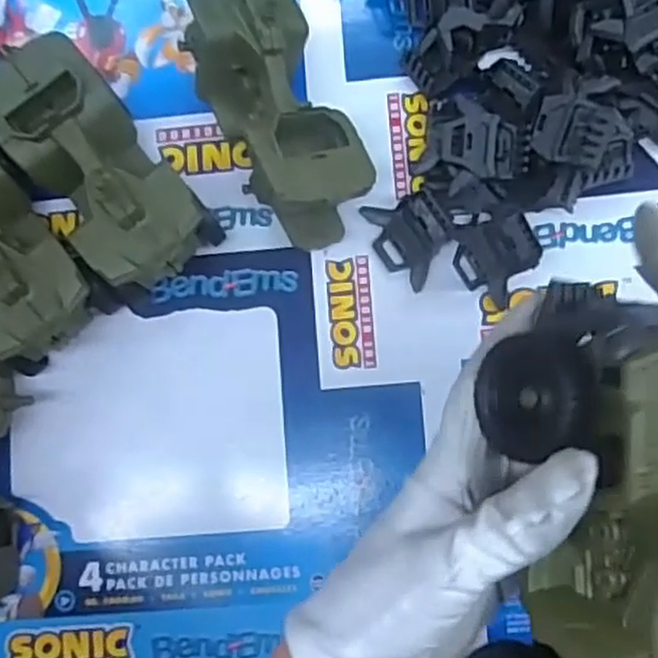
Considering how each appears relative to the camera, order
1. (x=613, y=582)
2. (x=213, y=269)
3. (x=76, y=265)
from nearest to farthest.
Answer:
(x=613, y=582), (x=76, y=265), (x=213, y=269)

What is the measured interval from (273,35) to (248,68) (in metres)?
0.029

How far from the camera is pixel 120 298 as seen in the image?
1.665ft

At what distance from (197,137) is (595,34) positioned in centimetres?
28.0

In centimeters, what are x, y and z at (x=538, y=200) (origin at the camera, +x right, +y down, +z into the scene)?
(14.0, -8.5, 49.7)

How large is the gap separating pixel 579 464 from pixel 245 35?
379 millimetres

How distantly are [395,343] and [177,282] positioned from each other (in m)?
0.161

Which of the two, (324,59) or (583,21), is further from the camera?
(324,59)

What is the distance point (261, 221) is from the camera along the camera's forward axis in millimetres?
537

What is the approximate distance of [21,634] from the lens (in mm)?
509

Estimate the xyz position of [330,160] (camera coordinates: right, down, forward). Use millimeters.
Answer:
(1, -107, 480)

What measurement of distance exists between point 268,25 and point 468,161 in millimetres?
154

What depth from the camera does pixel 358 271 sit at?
0.525 meters

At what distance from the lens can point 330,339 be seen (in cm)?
52.1

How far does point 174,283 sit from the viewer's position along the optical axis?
53.5 cm

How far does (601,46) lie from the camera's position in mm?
490

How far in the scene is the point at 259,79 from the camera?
0.502m

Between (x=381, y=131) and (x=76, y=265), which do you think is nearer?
(x=76, y=265)

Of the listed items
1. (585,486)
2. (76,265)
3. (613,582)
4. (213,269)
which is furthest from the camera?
(213,269)

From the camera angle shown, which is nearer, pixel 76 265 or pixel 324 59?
pixel 76 265

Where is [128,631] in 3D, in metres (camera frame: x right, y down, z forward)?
(-0.136, 0.204, 0.504)

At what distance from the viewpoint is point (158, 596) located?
19.84 inches

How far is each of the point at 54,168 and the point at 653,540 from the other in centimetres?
42.9
